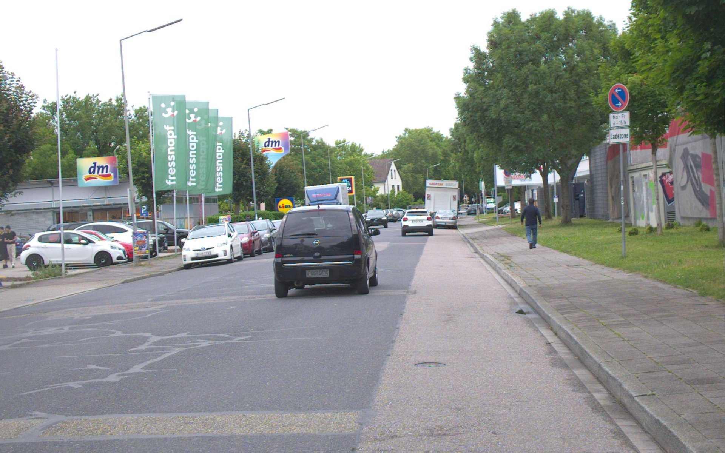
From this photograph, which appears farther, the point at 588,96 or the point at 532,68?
the point at 532,68

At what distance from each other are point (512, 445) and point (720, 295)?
9914 mm

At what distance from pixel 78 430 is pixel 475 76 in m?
54.9

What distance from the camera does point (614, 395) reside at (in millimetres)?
10530

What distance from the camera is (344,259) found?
866 inches

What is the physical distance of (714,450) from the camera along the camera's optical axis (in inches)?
295

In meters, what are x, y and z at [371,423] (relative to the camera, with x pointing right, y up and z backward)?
(0.08, -1.37, -8.87)

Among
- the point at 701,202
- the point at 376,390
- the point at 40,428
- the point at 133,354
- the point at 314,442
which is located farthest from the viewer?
the point at 701,202

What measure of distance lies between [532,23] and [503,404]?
5369 centimetres

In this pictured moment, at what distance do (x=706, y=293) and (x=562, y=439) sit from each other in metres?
10.1

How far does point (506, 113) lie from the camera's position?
193 ft

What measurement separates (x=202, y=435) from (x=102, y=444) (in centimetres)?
67

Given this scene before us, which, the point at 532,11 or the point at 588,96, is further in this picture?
the point at 532,11

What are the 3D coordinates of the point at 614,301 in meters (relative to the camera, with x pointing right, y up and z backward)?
(3.59, -1.11, -18.20)

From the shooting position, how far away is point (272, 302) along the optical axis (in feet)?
72.3

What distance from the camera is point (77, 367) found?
13.3 meters

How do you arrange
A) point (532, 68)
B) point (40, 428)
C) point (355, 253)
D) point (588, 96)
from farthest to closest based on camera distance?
point (532, 68)
point (588, 96)
point (355, 253)
point (40, 428)

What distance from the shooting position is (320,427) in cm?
898

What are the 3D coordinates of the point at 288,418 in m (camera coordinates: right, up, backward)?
(-0.53, -1.44, -9.55)

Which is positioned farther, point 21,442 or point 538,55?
point 538,55

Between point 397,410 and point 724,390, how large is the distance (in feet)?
7.91

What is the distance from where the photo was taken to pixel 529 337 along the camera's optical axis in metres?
15.3

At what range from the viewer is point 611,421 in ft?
30.8
